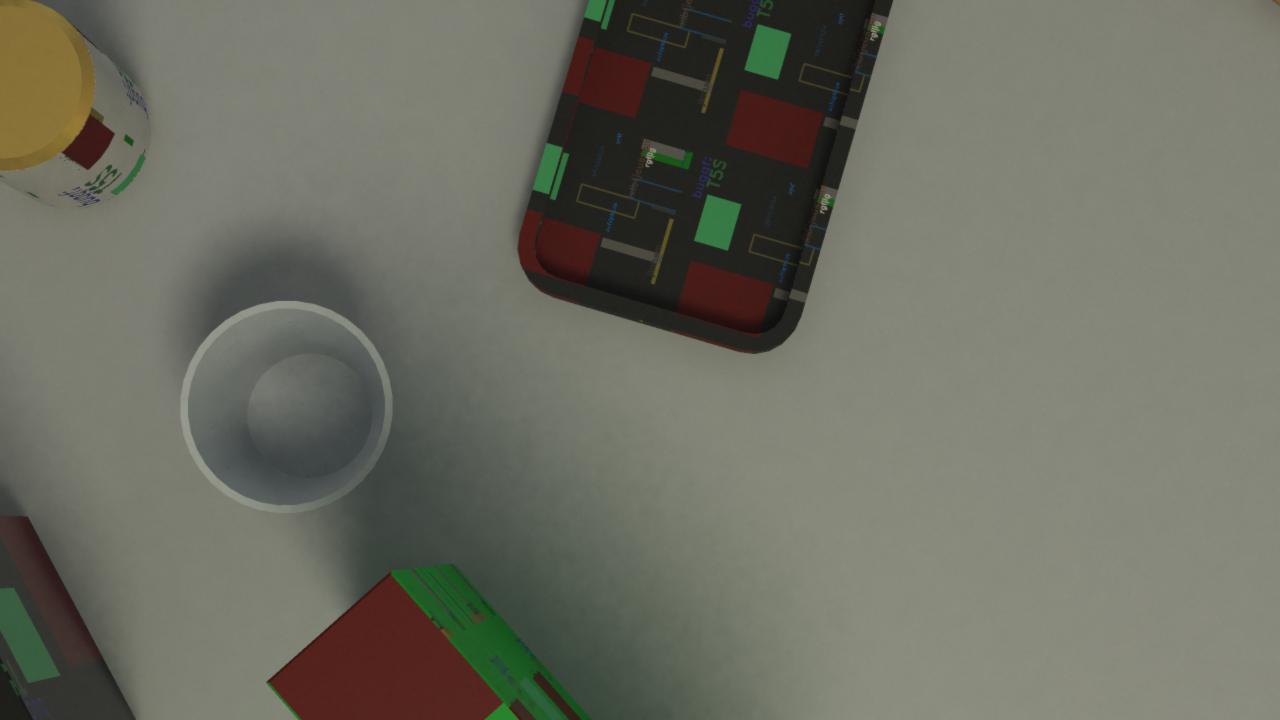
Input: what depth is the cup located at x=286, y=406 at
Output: Around 109.1 centimeters.
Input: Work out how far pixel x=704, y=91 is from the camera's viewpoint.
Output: Around 110.2 centimeters.
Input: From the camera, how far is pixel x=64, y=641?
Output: Around 103.6 centimeters.
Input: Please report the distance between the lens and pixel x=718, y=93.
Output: Around 110.1 centimeters.
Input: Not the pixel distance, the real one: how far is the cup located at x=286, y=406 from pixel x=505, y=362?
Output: Around 9.3 centimeters.
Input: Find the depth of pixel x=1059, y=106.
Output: Around 110.4 centimeters.
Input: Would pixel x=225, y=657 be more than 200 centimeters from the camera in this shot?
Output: No.
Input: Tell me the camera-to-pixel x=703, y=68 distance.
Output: Around 110.2 centimeters.
